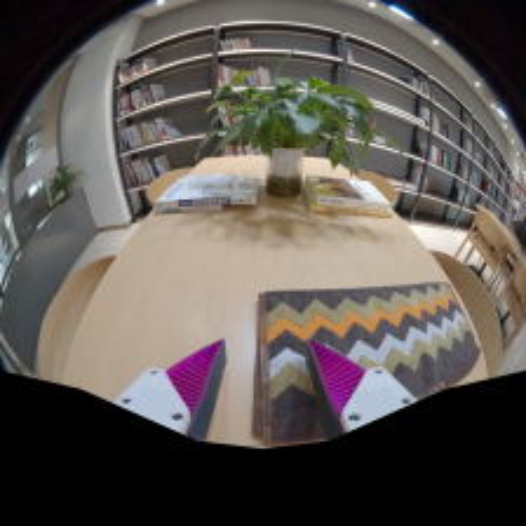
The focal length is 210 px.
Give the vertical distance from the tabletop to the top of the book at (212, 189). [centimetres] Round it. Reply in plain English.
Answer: Its top is 4 centimetres up.
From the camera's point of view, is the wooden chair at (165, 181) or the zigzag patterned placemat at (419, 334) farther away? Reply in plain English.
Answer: The wooden chair is deeper.
